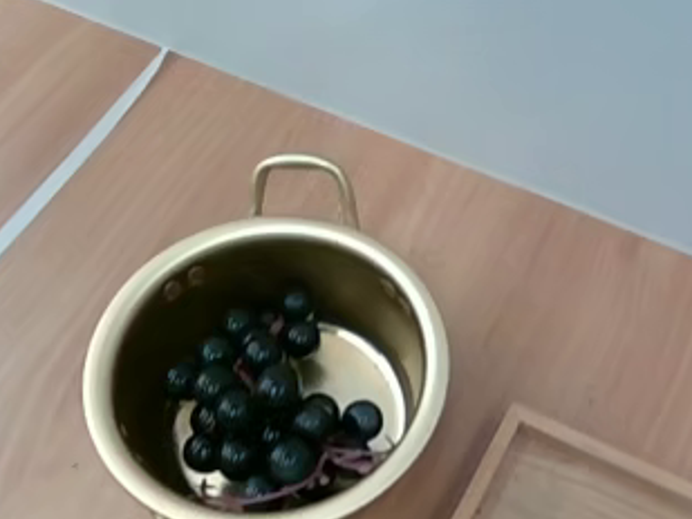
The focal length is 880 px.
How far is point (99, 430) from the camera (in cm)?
37.9
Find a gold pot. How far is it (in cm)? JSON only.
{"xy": [384, 334], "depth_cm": 46.4}
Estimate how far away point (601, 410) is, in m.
0.469
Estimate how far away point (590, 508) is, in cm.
43.2
